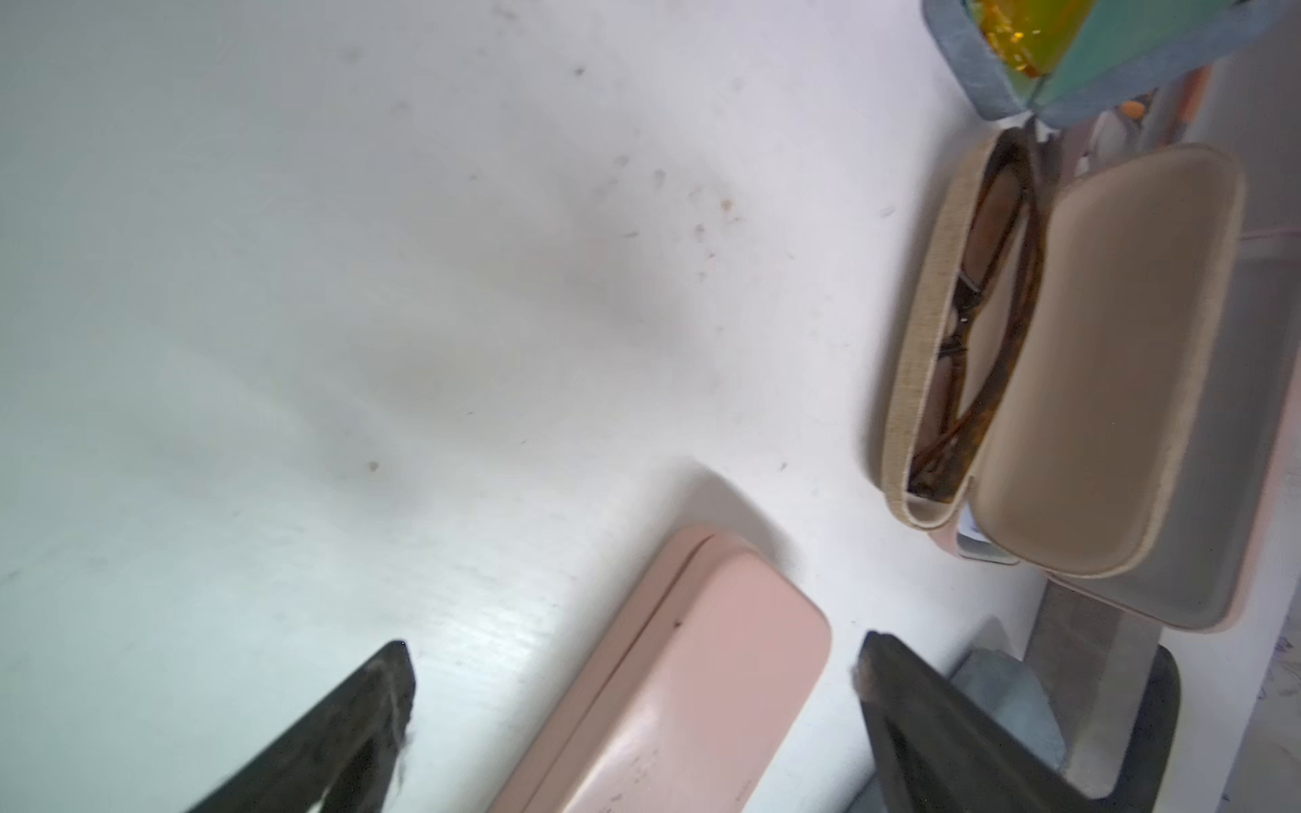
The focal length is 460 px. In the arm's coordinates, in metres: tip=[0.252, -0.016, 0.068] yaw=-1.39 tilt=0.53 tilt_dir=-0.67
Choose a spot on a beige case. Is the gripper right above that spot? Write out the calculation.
Beige case: pixel (1098, 366)
Spot straight below the gripper: (568, 534)
Error right in the picture ≈ 0.197 m
Error up in the picture ≈ 0.050 m
Picture right, in the arm's axes = (cos(yaw), sin(yaw)) = (cos(-1.39), sin(-1.39)) = (0.180, -0.984)
Picture up, in the arm's axes = (-sin(yaw), cos(yaw)) = (0.984, 0.180)
Move = error right × picture right + error up × picture up = 0.197 × (0.180, -0.984) + 0.050 × (0.984, 0.180) = (0.085, -0.185) m
Target = tip + move = (0.252, -0.016) + (0.085, -0.185) = (0.337, -0.201) m
Length of the move = √(0.085² + (-0.185)²) = 0.204 m
Lined up (within 0.02 m)? 0.204 ≥ 0.02, so no
